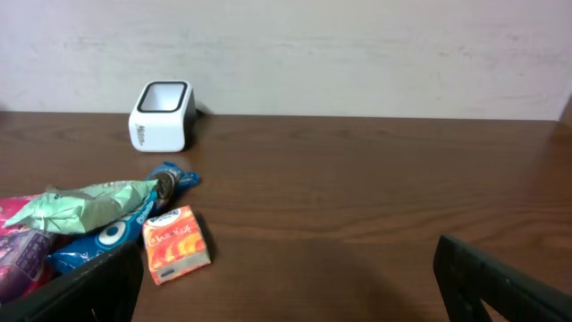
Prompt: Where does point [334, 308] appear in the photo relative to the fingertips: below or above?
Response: Below.

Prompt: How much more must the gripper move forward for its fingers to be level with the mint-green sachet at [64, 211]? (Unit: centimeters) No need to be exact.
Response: 13 cm.

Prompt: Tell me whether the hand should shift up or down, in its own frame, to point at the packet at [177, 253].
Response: Down.

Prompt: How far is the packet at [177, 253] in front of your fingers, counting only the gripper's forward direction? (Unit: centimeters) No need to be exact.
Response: 13 cm.

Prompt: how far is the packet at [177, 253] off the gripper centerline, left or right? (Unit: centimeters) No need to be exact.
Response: Left 10 cm.

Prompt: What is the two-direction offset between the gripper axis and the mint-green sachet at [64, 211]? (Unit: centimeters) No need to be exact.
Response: Left 19 cm / down 7 cm.

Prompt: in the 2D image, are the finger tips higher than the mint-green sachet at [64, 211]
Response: No.

